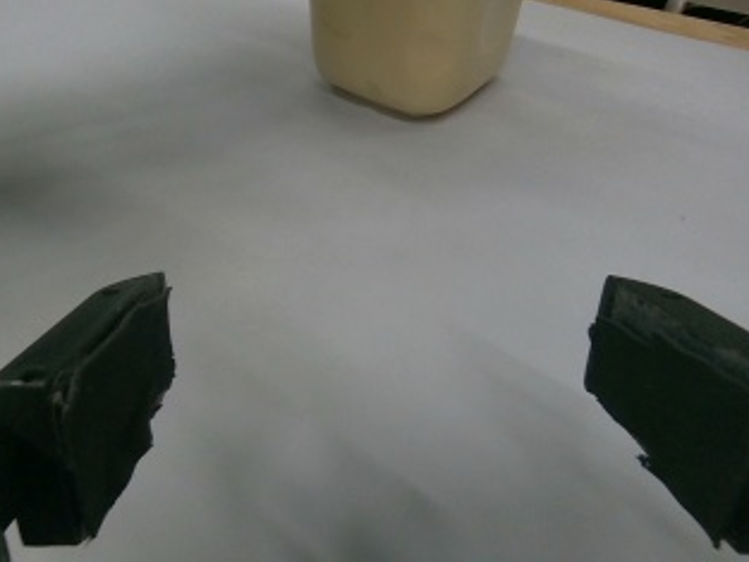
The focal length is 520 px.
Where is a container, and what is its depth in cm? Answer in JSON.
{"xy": [410, 41], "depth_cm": 22.1}
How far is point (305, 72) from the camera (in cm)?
29.0
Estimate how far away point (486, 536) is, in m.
0.124
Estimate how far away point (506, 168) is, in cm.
22.6
